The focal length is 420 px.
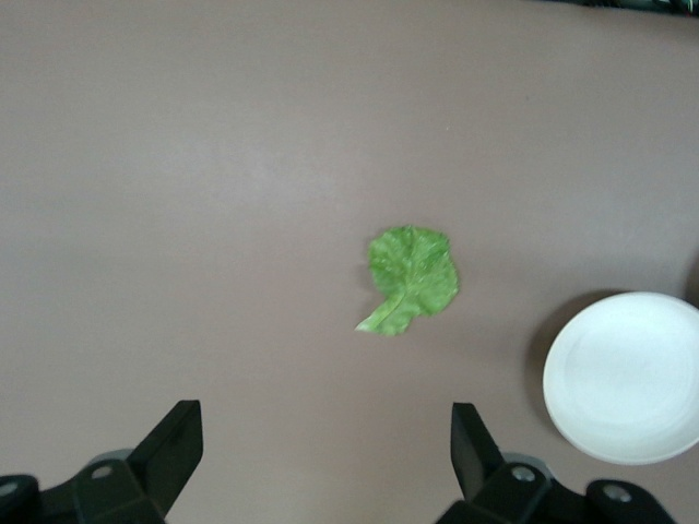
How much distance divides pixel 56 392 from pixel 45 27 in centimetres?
53.4

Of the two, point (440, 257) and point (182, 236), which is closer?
point (440, 257)

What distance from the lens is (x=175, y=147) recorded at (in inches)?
23.25

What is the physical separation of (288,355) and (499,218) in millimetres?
347

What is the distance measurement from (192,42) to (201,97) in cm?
7.5

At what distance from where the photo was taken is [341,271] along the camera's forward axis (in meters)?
0.588

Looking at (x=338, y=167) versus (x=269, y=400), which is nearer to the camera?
(x=338, y=167)

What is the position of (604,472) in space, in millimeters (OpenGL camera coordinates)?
(349, -285, -581)

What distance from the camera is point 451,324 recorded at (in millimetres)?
582

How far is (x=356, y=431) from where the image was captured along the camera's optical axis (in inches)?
24.04

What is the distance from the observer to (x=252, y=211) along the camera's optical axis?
59.0cm

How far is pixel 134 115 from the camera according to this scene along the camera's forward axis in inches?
23.27

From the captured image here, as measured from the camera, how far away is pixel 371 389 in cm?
60.2

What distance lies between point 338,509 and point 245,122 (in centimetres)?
57.4

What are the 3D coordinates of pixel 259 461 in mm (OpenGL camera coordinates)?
(-140, -291, -630)

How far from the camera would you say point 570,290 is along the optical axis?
56.1 cm

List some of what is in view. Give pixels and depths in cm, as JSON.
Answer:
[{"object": "pale plate", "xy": [628, 377], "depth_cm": 55.6}, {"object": "lettuce", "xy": [412, 276], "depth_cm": 56.9}]
